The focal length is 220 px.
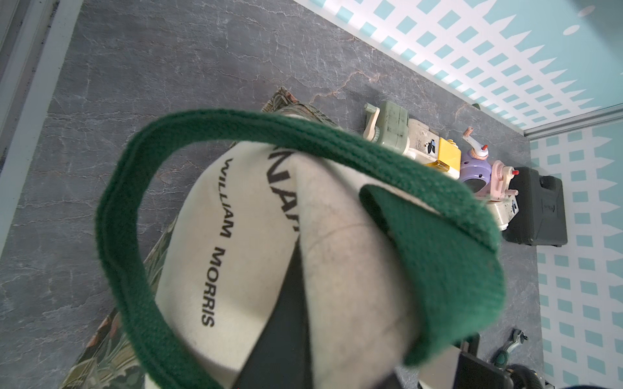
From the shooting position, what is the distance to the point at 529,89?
1.893 ft

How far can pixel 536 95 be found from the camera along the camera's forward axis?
0.597 m

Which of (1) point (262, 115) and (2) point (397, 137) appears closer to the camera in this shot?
(1) point (262, 115)

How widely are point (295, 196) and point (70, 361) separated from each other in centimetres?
28.2

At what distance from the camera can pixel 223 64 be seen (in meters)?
0.305

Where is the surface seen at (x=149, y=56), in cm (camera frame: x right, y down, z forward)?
(-20.4, -15.1, 26.8)

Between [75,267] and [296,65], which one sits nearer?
[75,267]

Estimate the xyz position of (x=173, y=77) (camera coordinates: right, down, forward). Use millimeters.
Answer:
(-179, -131, 274)

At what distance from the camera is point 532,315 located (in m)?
0.611

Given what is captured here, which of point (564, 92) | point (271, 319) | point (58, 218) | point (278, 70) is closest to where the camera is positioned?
point (271, 319)

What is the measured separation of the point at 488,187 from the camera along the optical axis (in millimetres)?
483

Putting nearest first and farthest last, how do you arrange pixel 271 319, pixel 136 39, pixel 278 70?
pixel 271 319, pixel 136 39, pixel 278 70

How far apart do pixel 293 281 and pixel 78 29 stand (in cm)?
36.4

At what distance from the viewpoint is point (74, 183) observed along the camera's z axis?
0.714ft

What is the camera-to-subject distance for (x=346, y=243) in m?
0.067

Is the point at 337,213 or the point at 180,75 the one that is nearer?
the point at 337,213

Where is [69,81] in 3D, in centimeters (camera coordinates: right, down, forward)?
(-26.1, -10.6, 23.1)

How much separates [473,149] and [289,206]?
555 mm

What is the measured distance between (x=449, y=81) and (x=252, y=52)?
1.620ft

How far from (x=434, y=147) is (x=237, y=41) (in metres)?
0.392

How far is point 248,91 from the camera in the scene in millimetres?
313

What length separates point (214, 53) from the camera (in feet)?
0.992

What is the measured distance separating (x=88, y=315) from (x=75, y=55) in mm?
255
